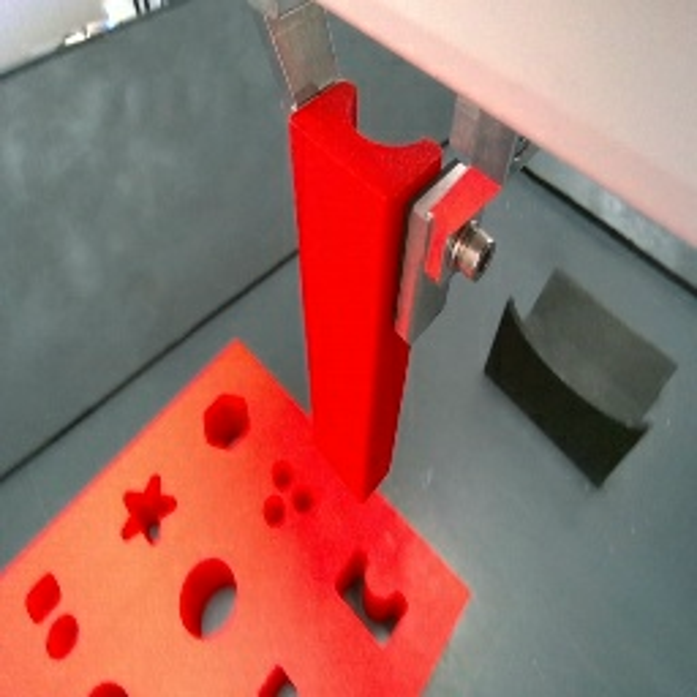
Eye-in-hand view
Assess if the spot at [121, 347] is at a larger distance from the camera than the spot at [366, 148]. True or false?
true

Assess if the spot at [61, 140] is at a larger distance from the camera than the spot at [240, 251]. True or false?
false

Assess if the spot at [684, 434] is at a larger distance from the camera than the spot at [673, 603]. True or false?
true

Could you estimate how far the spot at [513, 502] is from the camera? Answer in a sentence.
Measured from the camera, the spot at [513, 502] is 34.7 centimeters away.

